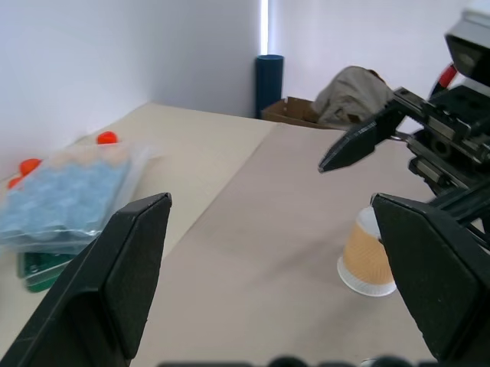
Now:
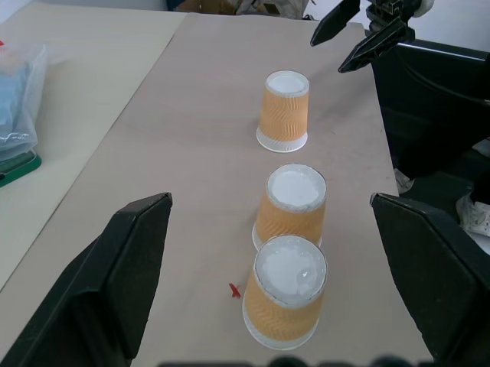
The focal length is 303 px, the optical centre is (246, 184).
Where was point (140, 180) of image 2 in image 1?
[206, 298]
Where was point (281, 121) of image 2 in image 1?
[370, 262]
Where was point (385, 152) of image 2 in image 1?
out of view
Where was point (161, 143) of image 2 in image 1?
[233, 258]
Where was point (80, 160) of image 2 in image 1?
hidden
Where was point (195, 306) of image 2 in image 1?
out of view
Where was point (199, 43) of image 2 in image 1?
[285, 153]
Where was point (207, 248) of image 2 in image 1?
out of view
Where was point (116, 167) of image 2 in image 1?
[185, 278]
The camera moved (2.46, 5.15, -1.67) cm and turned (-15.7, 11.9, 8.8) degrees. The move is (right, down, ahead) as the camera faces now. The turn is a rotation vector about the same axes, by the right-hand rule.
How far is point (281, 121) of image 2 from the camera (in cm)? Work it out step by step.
Match in image 1: (370, 262)
Lens distortion: small
Without the rotation = (370, 262) rotated by (15.7, -11.9, -8.8) degrees = (303, 162)
Parallax in y = 162 - 121 = 41 px
Pixels from centre = 162 - 184 = -22 px
Depth = (focal length × move down - pixels from centre × move ahead) / parallax = (303 × 5.15 - (-22) × (-1.67)) / 41 = (1560.45 - 36.74) / 41 = 1523.71 / 41 = 37.2 cm
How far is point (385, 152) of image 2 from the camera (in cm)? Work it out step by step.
Match in image 1: out of view, so can't triangulate
Depth ≈ 39.8 cm
